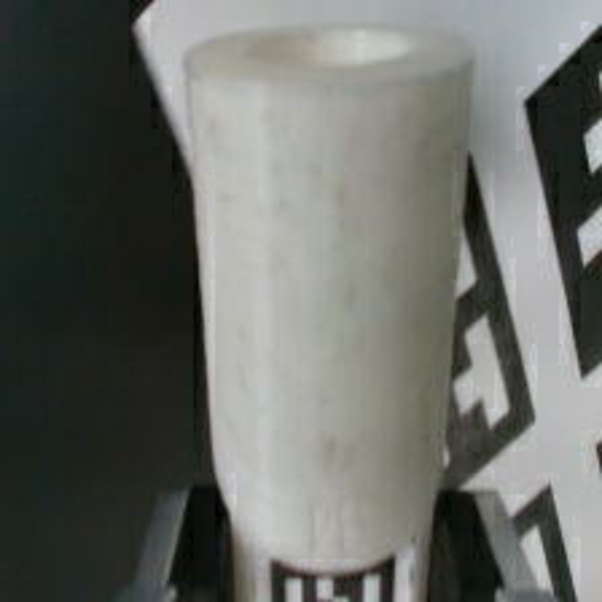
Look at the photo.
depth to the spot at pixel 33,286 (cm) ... 10.5
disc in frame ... NO
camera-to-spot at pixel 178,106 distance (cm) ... 9.9
